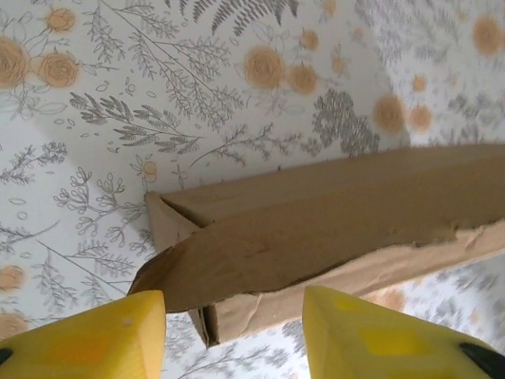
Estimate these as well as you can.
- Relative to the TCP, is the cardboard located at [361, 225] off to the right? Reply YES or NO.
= YES.
